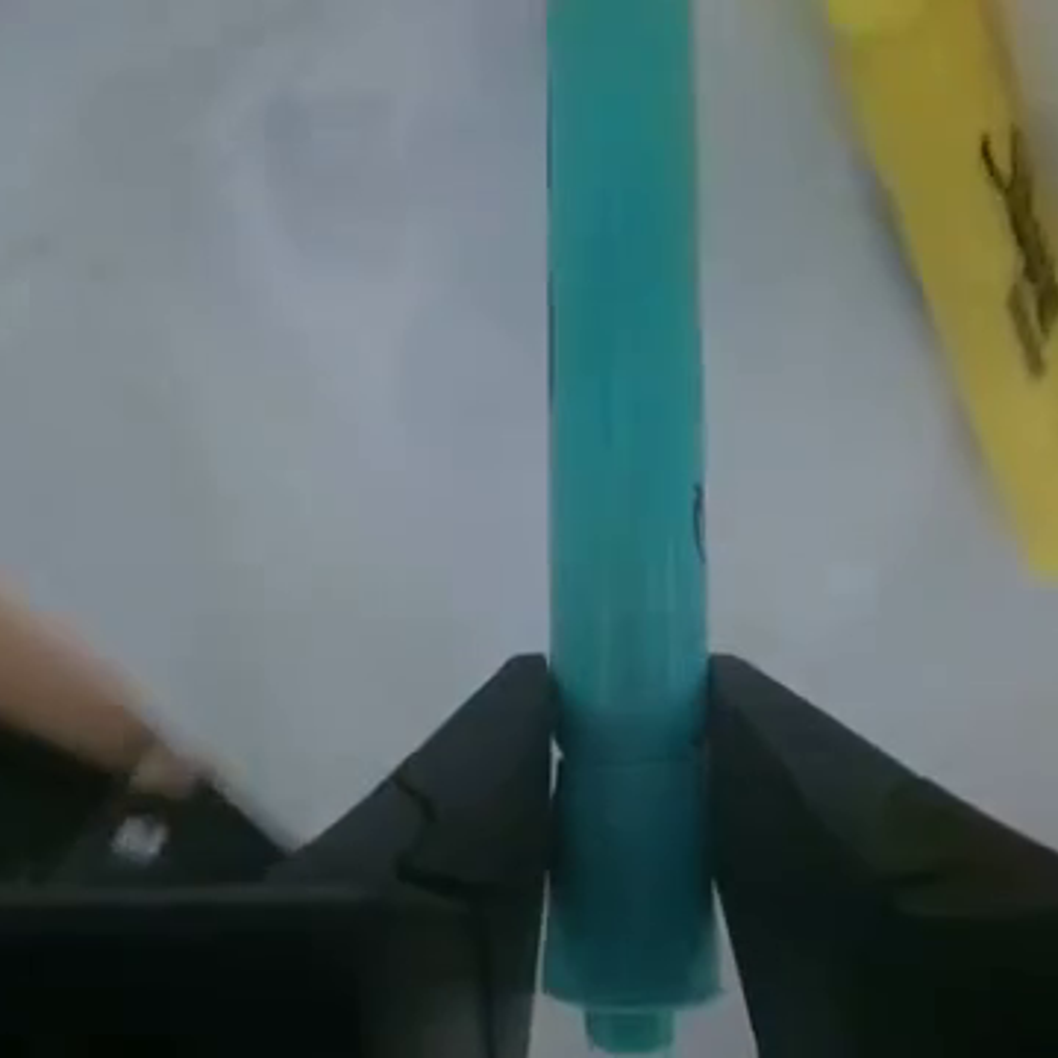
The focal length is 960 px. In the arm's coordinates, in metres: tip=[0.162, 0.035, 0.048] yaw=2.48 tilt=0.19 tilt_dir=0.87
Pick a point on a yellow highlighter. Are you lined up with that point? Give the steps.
Yellow highlighter: pixel (921, 63)
Spot straight below the gripper: (628, 695)
Offset right in the image ~ 0.041 m
Offset up in the image ~ 0.060 m
Image right, in the arm's axes = (cos(yaw), sin(yaw)) = (cos(2.48), sin(2.48)) = (-0.789, 0.614)
Image up, in the arm's axes = (-sin(yaw), cos(yaw)) = (-0.614, -0.789)
Move = offset right * image right + offset up * image up = 0.041 * (-0.789, 0.614) + 0.060 * (-0.614, -0.789) = (-0.069, -0.022) m
Goal = tip + move = (0.162, 0.035) + (-0.069, -0.022) = (0.093, 0.013) m
Length of the move = sqrt((-0.069)**2 + (-0.022)**2) = 0.072 m
Lined up (within 0.02 m)? 0.072 >= 0.02, so no
